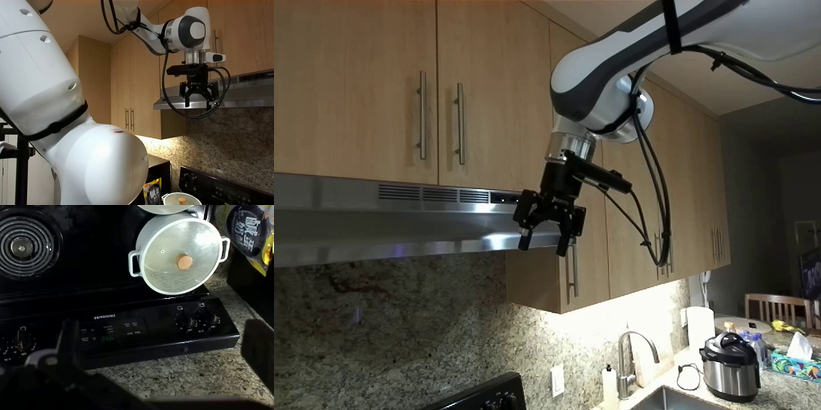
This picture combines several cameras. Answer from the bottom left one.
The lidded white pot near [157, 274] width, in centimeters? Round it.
It measures about 24 cm.

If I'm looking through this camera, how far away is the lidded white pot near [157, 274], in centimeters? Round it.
Looks like 88 cm.

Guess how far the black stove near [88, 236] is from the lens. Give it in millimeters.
878 mm, roughly.

